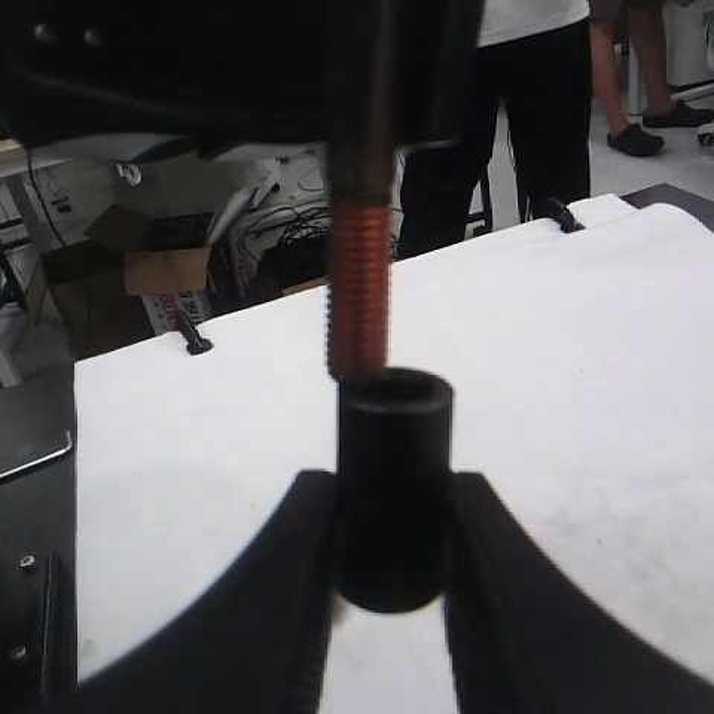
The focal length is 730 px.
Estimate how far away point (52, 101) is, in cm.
12.6
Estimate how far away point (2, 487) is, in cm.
55.5
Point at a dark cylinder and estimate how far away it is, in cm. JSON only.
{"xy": [394, 472], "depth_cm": 10.6}
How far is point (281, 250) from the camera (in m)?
2.142
